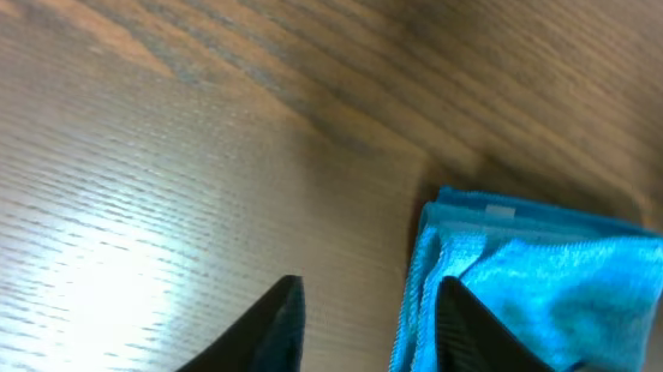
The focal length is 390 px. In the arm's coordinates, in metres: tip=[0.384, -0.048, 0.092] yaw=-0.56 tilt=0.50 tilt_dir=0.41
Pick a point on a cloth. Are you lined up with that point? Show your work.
Cloth: pixel (561, 268)
Spot straight below the gripper: (302, 214)
Error right in the picture ≈ 0.113 m
Error up in the picture ≈ -0.021 m
Picture right, in the arm's axes = (cos(yaw), sin(yaw)) = (cos(-0.56), sin(-0.56)) = (0.847, -0.531)
Picture up, in the arm's axes = (-sin(yaw), cos(yaw)) = (0.531, 0.847)
Move = error right × picture right + error up × picture up = 0.113 × (0.847, -0.531) + (-0.021) × (0.531, 0.847) = (0.085, -0.078) m
New position = tip + move = (0.384, -0.048) + (0.085, -0.078) = (0.469, -0.126) m
Distance to move = √(0.085² + (-0.078)²) = 0.115 m
Lined up (within 0.02 m)? 0.115 ≥ 0.02, so no
